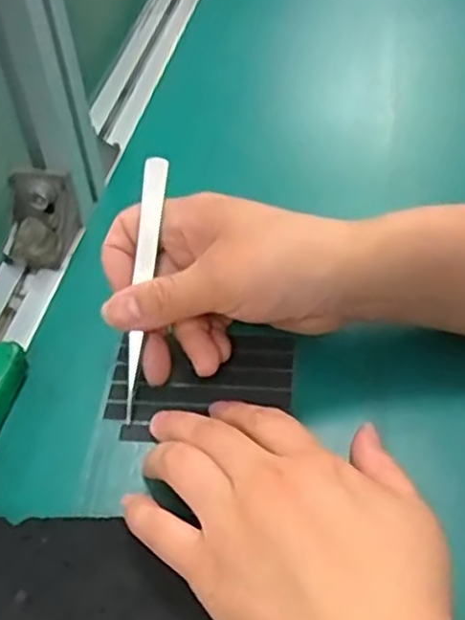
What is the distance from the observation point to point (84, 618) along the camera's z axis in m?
0.255

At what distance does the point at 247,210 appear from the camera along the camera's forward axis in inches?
12.82

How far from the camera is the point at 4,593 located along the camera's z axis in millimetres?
260

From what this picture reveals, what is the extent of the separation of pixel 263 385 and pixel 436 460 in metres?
0.090

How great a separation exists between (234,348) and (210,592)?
0.146 meters

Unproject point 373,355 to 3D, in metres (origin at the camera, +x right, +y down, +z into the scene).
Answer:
(0.072, 0.025, 0.362)

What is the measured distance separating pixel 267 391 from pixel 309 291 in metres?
0.060

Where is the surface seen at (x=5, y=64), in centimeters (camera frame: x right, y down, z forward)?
(-11.7, -12.3, 37.8)

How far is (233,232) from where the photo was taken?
31.8 cm

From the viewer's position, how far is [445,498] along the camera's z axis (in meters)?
0.319

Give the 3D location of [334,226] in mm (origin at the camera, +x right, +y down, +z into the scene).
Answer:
(46, -36, 326)

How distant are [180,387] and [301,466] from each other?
105 mm

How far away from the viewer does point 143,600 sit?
258mm

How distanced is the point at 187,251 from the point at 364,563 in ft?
0.550

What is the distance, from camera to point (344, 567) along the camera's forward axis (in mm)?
227

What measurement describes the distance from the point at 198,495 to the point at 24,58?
0.797ft

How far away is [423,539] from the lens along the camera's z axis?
0.245 m

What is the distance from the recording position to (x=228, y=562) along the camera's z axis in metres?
0.243
